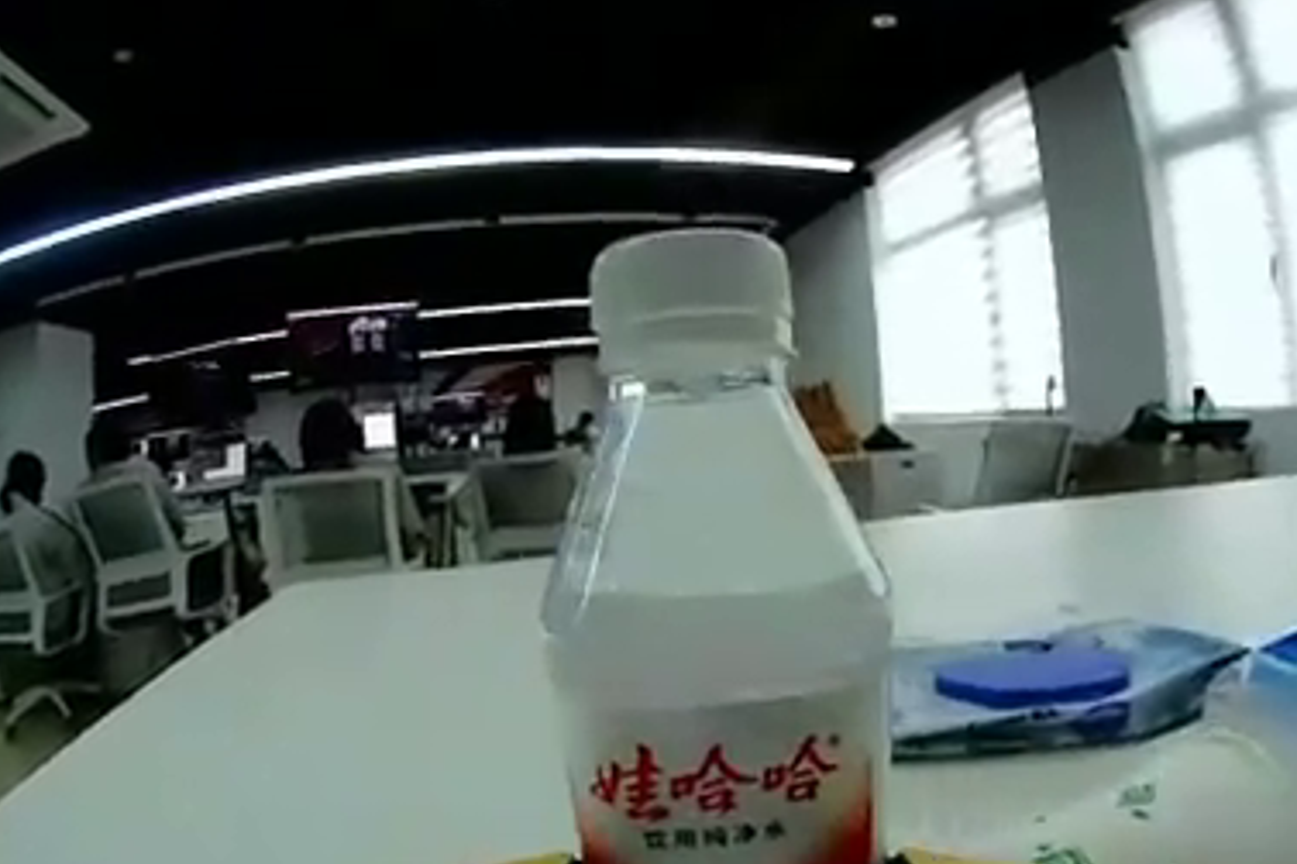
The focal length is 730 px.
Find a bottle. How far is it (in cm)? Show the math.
Pixel: (717, 597)
Endpoints: (555, 690), (885, 690)
Apparent size = 885 - 555 = 330 px
Physical size: about 4.4 cm
Depth = focal length * physical size / apparent size = 730 * 4.4 / 330 = 9.7 cm
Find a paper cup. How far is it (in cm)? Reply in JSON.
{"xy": [1192, 862], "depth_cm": 11.8}
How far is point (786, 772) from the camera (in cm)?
8.9
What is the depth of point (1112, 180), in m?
2.58
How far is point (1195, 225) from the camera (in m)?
2.28
